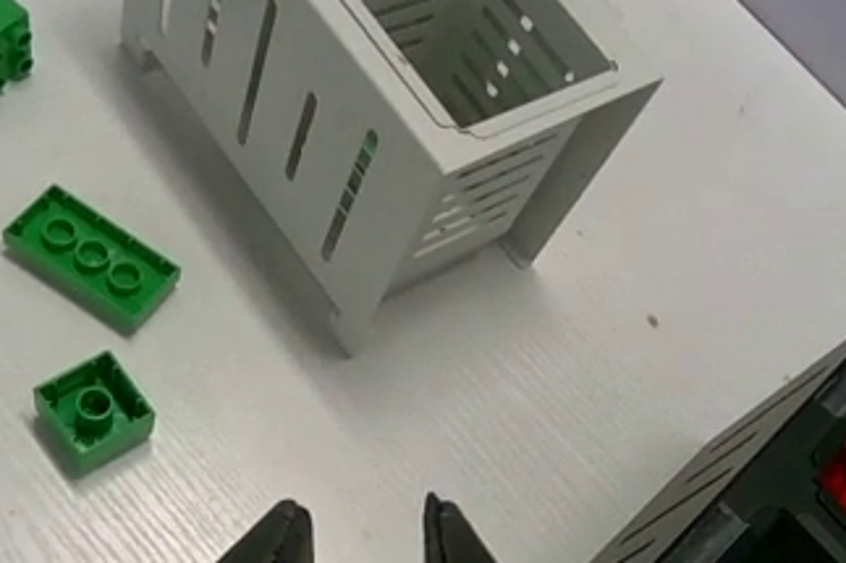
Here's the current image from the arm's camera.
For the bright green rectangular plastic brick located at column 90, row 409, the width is 3.5 cm.
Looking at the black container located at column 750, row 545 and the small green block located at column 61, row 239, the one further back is the small green block.
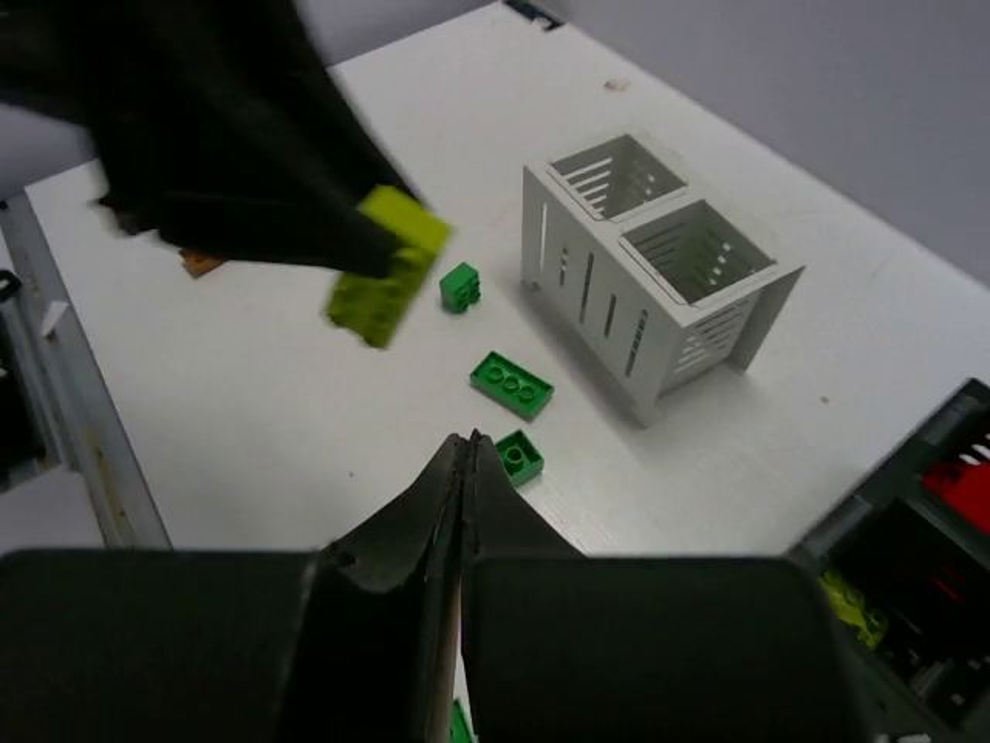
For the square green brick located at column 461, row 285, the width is 3.9 cm.
